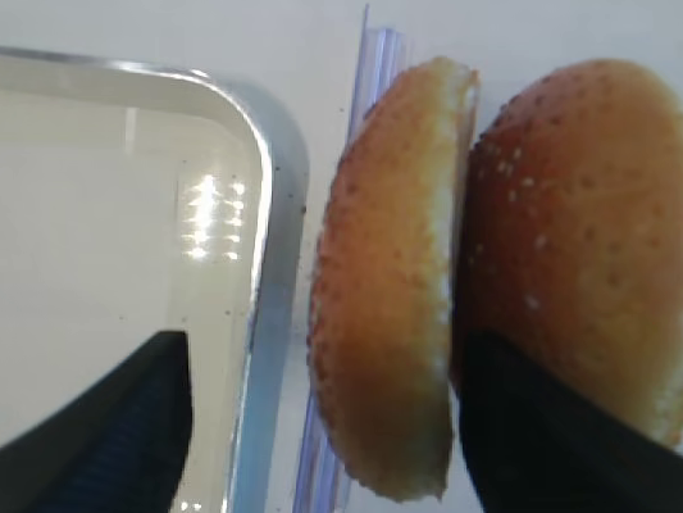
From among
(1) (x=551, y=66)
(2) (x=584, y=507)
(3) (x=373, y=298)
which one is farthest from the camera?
(1) (x=551, y=66)

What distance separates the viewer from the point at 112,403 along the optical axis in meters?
0.089

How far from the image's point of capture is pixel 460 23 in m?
0.190

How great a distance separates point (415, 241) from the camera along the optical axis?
3.95 inches

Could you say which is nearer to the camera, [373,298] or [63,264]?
[373,298]

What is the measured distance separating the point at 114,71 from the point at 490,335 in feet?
0.408

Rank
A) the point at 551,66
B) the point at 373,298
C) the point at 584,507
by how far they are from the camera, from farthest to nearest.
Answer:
1. the point at 551,66
2. the point at 373,298
3. the point at 584,507

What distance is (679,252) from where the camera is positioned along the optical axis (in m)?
0.101

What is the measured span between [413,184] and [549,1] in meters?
0.118

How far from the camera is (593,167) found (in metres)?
0.110

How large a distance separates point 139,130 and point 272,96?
0.043 meters

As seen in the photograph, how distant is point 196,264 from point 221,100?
0.178 ft

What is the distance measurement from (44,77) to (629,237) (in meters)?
0.166

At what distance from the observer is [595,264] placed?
0.106m

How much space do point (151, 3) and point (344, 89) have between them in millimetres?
66

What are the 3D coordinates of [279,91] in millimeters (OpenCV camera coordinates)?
(-19, -52, 195)

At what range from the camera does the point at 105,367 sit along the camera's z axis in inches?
8.11

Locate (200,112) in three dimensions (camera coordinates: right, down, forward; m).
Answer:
(-0.043, -0.044, 0.191)

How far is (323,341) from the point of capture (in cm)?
11.4

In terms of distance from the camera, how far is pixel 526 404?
9.0 cm

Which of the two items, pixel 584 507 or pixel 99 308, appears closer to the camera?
pixel 584 507

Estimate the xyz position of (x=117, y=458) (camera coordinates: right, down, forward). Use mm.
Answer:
(-30, 27, 84)
